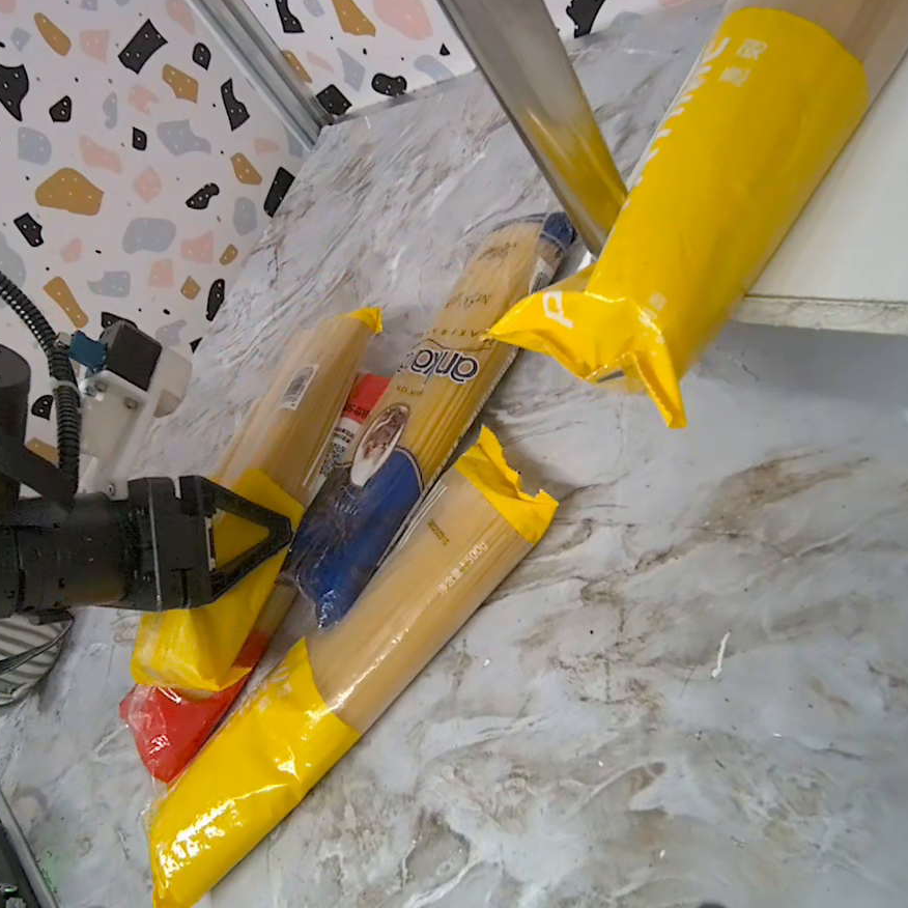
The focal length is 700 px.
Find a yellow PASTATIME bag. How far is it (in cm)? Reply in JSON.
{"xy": [765, 113], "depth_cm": 25.2}
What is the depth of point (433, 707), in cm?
36.0
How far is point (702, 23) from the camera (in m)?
0.466
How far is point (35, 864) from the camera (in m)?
0.512
